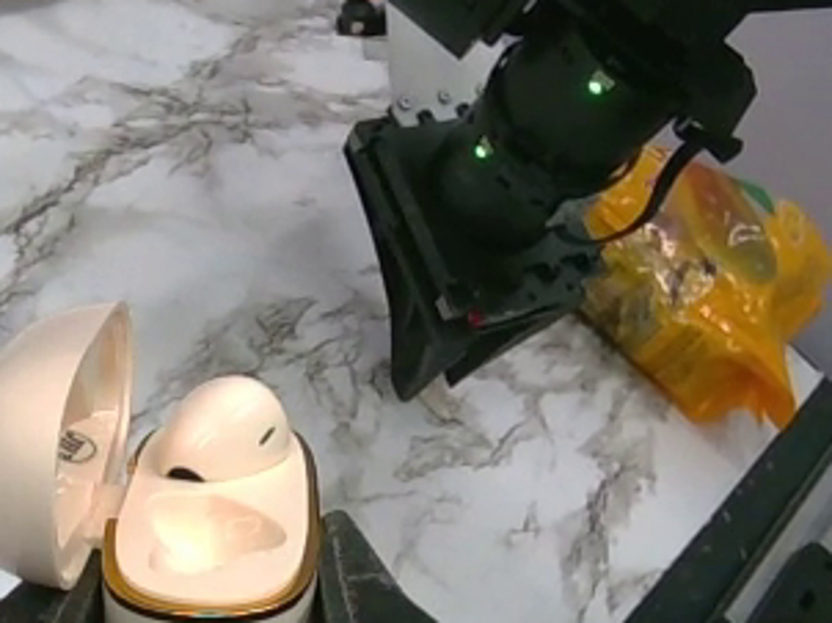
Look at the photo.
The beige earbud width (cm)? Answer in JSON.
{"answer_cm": 1.6}

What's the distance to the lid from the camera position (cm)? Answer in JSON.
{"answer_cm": 10.5}

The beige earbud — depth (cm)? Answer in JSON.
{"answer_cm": 12.8}

